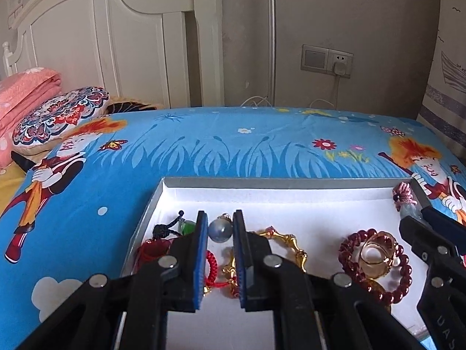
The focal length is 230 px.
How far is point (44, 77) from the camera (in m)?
0.795
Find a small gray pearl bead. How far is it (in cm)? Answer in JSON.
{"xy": [219, 230], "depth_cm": 11.4}
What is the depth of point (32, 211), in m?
0.224
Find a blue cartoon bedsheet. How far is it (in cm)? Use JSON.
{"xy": [221, 141], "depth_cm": 34.2}
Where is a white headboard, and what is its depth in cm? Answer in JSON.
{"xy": [110, 30], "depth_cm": 71.3}
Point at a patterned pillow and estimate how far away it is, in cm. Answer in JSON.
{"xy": [62, 111], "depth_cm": 53.8}
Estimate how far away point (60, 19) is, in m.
0.713
